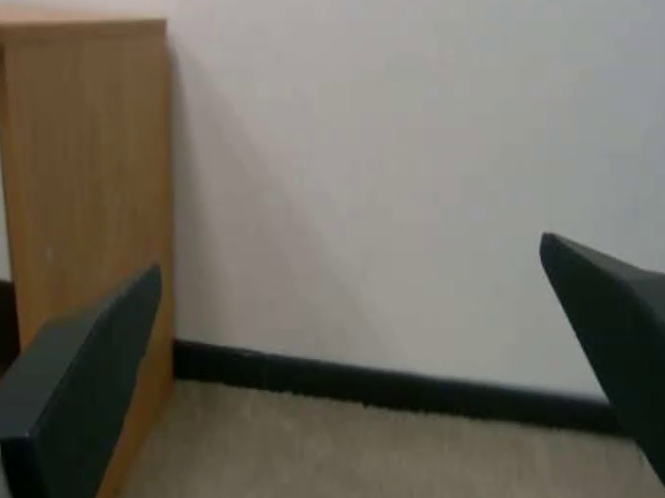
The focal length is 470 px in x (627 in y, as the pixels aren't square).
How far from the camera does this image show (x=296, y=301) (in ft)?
2.50

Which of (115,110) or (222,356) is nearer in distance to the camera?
(115,110)

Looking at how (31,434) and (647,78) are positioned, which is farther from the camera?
(647,78)

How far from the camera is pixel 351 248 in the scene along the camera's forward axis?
2.395 feet

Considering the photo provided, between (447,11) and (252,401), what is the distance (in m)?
0.54

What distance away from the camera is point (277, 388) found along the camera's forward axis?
80.0 centimetres

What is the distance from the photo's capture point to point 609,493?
2.317ft

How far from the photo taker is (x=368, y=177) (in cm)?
69.8

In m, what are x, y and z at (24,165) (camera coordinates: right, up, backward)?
(-0.261, 0.053, -0.384)

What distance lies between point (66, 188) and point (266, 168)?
305mm

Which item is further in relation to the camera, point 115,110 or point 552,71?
point 552,71

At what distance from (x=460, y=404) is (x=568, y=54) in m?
0.43

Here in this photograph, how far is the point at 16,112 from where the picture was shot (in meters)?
0.37

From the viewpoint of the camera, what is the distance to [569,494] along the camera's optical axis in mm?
695

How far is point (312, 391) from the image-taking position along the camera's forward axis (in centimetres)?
79.8

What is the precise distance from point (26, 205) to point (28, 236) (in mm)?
21

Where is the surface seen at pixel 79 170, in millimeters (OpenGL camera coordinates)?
(-257, 60, -464)

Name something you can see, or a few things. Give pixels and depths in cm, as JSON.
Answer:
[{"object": "table", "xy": [83, 155], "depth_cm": 47.0}]
